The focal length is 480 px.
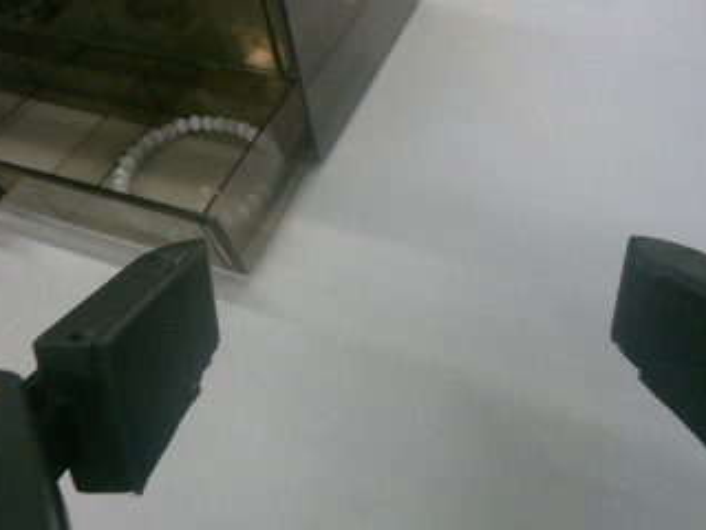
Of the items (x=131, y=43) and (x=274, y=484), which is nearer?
(x=274, y=484)

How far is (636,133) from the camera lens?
0.606 ft

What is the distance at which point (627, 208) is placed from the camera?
0.165 m

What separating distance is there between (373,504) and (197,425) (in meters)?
0.055

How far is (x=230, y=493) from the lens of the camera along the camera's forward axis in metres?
0.128

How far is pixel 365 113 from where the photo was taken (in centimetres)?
20.6

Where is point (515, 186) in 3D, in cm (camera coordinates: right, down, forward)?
(6.1, -2.9, 17.6)

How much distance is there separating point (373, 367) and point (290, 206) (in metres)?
0.072

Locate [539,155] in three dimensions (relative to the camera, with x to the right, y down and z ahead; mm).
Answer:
(73, -43, 183)

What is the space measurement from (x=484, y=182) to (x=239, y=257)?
3.67 inches

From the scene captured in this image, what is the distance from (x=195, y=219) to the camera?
0.141 metres

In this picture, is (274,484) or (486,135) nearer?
(274,484)

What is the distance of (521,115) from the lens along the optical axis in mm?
196

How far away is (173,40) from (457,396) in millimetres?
153

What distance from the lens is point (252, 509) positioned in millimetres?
126

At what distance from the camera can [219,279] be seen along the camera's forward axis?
16.7cm

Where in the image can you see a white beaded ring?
[184, 138]

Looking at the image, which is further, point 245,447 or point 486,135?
point 486,135
